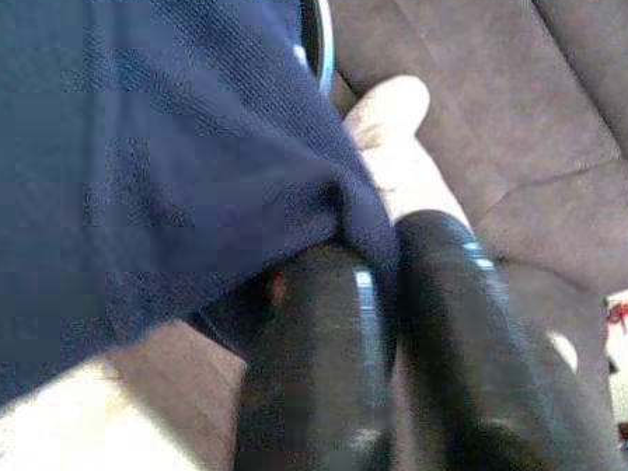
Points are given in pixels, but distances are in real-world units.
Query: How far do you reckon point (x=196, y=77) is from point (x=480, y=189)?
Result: 35.3 in
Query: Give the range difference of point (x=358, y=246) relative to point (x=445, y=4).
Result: -30.1 in
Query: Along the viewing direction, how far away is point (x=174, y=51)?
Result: 3.7 in
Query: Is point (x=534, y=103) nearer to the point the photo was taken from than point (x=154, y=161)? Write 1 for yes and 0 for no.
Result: 0
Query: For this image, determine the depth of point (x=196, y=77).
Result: 3.7 in
